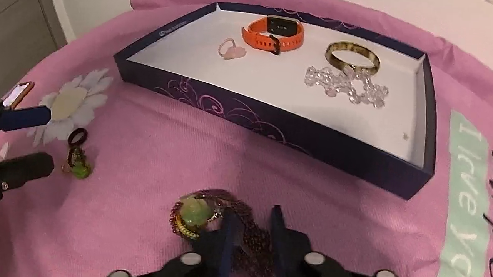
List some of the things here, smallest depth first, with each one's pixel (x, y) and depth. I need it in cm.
- dark blue box: [393, 174], 12.1 cm
- brown bangle bracelet: [337, 63], 21.1 cm
- orange smartwatch: [275, 35], 26.8 cm

